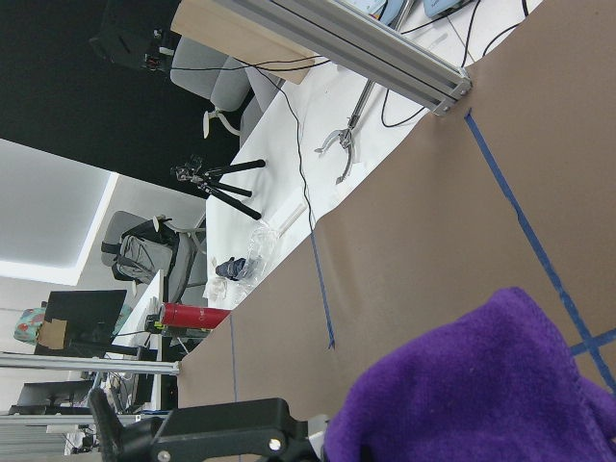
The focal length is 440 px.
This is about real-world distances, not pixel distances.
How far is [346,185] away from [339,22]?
50.6 cm

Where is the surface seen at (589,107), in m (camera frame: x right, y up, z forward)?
(0.312, 0.136, 0.493)

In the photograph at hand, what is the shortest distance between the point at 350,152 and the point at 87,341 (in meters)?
1.729

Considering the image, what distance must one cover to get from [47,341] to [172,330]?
1.023 m

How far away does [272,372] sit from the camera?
37.42 inches

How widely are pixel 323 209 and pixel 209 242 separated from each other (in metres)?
0.778

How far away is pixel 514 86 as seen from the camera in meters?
0.582

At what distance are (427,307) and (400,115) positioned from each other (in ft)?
1.493

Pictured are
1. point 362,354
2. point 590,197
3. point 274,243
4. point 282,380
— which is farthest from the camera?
point 274,243

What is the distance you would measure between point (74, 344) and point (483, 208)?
6.778ft

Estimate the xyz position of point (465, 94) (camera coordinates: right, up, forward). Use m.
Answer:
(0.226, 0.195, 0.644)

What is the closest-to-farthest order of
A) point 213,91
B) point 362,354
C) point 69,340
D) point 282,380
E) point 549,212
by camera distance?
point 549,212 < point 362,354 < point 282,380 < point 69,340 < point 213,91

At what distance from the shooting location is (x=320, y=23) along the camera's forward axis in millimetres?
516

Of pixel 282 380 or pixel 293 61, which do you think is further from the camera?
pixel 293 61

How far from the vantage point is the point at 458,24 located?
0.836m

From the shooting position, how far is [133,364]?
1.353m

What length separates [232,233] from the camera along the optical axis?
1.557m

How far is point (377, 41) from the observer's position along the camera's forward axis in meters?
0.549

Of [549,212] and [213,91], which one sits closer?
[549,212]

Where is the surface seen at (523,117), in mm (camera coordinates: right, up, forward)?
(270, 141, 562)

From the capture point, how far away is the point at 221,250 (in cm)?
160.1

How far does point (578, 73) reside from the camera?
1.678ft

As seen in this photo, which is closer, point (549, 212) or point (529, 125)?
point (549, 212)
